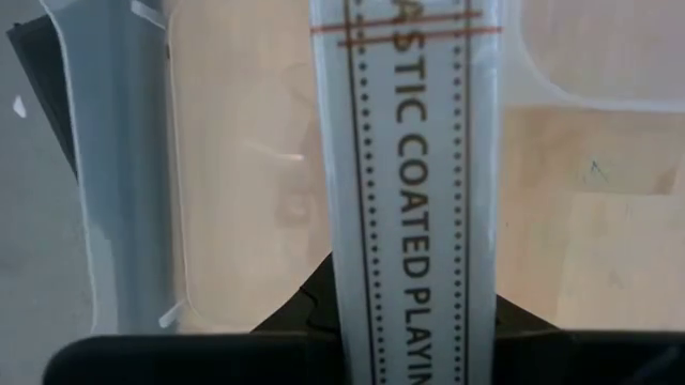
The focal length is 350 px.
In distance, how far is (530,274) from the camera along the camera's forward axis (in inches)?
6.96

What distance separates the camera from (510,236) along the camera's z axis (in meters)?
0.17

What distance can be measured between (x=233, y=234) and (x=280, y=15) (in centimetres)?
10.8

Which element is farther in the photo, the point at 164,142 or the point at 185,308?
the point at 185,308

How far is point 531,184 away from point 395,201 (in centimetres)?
14.6

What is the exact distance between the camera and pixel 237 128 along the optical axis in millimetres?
169

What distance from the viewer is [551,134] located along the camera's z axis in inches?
6.48

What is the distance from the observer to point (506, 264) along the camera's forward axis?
17.6 centimetres

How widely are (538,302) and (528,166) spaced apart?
71 mm

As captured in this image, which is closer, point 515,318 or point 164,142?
point 515,318

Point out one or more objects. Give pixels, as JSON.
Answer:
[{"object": "clear bin", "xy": [118, 170]}]

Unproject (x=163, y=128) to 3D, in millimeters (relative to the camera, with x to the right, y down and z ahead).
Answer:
(-86, -32, 163)

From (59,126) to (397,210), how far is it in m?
0.21

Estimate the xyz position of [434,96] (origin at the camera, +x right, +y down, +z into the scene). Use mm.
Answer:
(12, -13, 47)

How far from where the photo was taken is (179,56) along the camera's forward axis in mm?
164

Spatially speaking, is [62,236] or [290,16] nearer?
[290,16]

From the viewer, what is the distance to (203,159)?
171 millimetres

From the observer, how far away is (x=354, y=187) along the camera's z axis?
5.0cm
